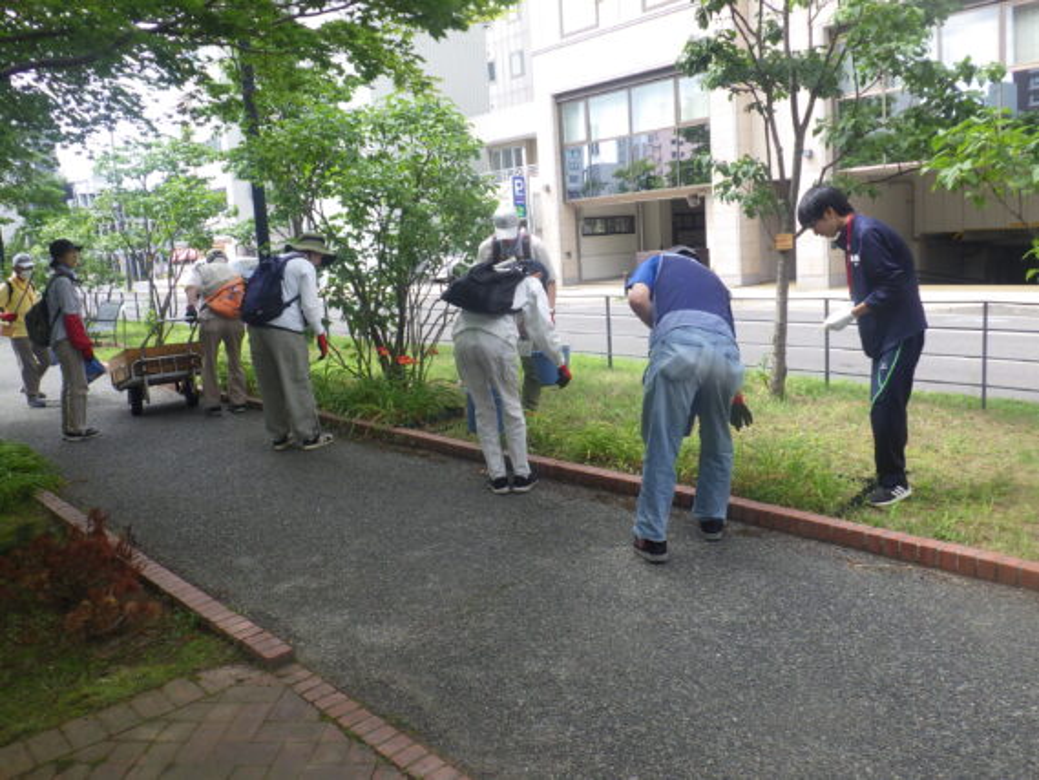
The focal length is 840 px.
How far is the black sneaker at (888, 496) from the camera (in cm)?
414.3
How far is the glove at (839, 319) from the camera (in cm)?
415.0
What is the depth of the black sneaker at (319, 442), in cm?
643.1
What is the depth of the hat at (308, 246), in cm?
645.0
